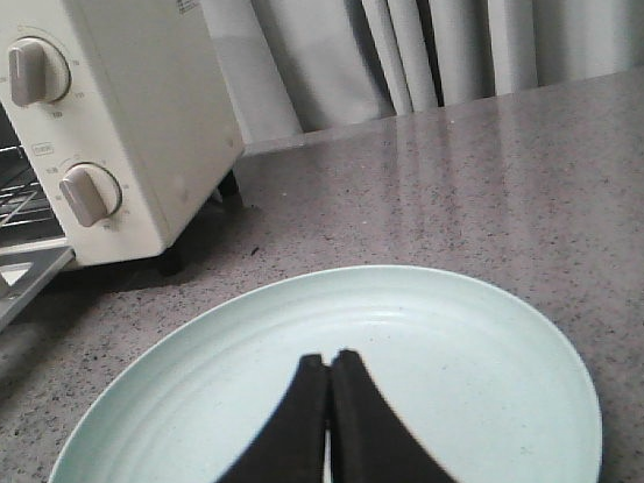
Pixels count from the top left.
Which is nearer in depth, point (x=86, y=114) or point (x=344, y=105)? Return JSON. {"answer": "point (x=86, y=114)"}
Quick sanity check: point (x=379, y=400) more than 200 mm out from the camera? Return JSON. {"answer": false}
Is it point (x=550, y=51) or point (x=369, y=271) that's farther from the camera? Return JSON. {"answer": "point (x=550, y=51)"}
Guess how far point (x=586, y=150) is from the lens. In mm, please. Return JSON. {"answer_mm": 445}
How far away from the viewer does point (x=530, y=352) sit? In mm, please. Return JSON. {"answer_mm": 232}
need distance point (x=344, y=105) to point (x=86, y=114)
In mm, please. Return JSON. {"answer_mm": 395}
